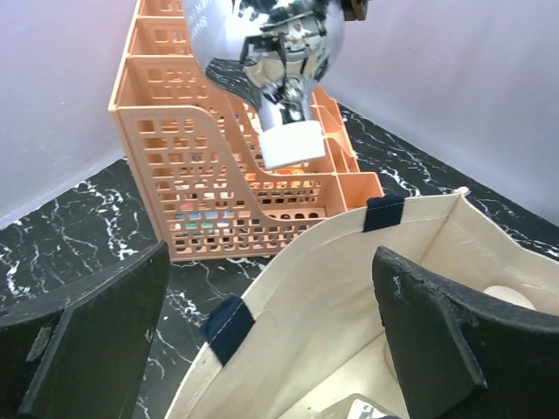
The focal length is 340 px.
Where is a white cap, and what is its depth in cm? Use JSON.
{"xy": [288, 144], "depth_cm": 15.6}
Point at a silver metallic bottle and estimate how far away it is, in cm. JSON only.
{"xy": [266, 51], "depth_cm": 14.8}
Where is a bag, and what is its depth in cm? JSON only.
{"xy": [295, 346], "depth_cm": 35.7}
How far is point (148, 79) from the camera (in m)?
0.355
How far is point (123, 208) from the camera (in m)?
0.555
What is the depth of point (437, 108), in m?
0.659
